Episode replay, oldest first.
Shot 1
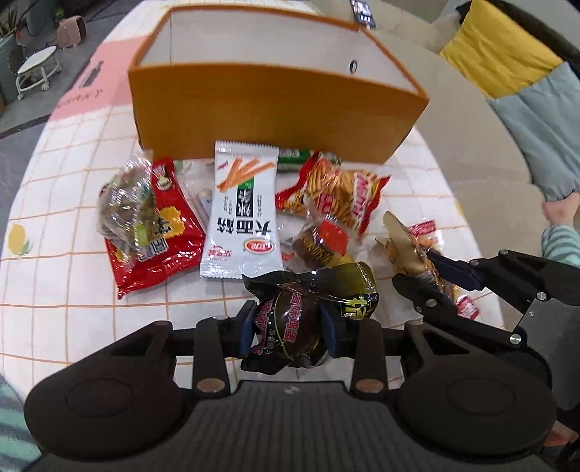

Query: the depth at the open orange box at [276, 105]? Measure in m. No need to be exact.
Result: approximately 0.22 m
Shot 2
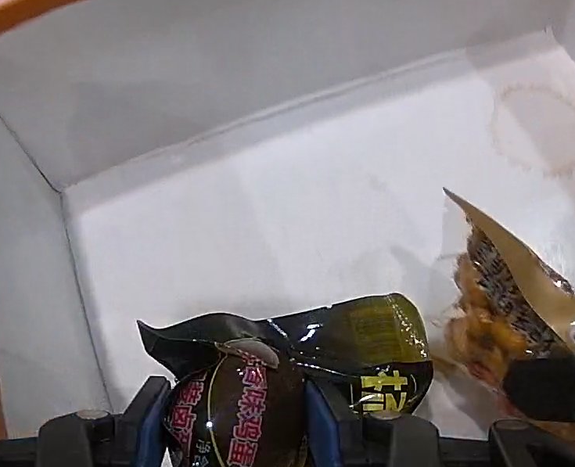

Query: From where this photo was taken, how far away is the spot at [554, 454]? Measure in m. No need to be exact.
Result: approximately 0.08 m
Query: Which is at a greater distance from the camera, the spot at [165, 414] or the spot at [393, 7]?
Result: the spot at [393, 7]
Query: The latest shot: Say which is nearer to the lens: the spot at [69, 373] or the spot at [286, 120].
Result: the spot at [69, 373]
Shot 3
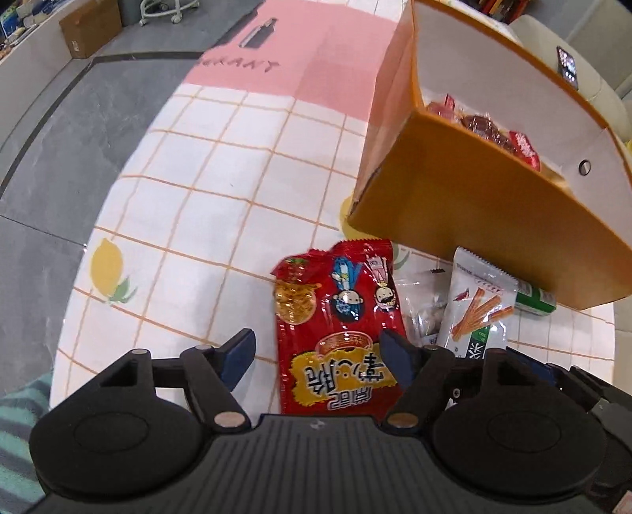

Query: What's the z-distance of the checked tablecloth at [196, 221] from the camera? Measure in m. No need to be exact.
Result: approximately 0.19 m
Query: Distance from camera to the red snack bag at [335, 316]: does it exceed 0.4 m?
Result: no
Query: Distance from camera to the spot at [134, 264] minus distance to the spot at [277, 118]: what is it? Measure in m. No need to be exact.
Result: approximately -0.06 m
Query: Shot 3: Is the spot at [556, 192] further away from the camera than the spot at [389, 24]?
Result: no
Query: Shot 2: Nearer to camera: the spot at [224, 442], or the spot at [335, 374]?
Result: the spot at [224, 442]
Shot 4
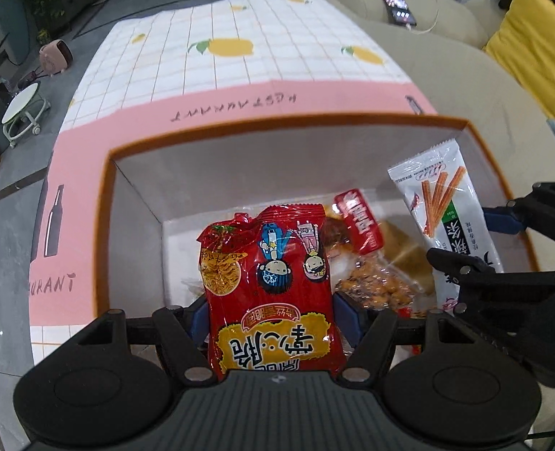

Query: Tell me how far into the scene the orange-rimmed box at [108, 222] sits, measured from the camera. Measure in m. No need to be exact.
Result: approximately 0.14 m
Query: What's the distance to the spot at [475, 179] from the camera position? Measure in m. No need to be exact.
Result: approximately 0.19 m
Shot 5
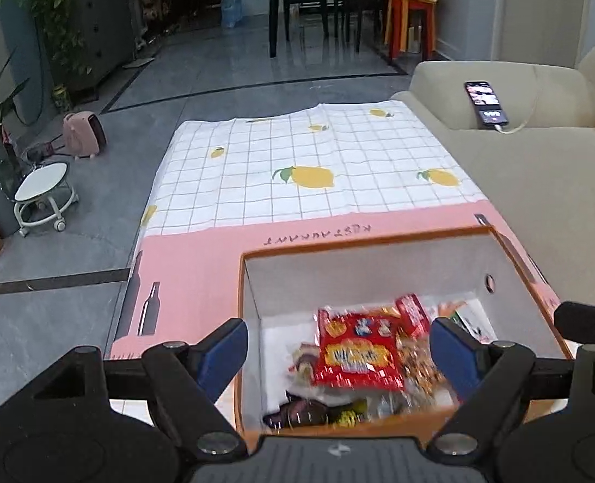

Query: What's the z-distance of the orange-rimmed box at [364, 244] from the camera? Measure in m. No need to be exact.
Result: approximately 0.44 m
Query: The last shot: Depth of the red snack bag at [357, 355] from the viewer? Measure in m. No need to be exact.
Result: approximately 0.40 m
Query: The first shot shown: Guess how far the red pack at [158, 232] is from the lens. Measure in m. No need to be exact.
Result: approximately 0.20 m
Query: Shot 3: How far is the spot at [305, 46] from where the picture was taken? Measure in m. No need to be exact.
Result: approximately 0.27 m
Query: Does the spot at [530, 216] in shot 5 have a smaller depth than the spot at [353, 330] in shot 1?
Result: no
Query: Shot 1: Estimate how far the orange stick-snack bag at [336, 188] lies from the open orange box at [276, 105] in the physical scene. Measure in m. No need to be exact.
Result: approximately 0.09 m
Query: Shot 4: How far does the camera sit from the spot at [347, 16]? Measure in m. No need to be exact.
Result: approximately 0.50 m
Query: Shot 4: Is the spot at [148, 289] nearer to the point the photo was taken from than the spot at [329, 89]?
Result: yes
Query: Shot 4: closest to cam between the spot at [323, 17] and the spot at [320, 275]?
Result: the spot at [320, 275]
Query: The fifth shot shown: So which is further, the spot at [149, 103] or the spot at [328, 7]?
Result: the spot at [328, 7]
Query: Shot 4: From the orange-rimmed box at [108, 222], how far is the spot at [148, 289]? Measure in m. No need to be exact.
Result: approximately 0.07 m
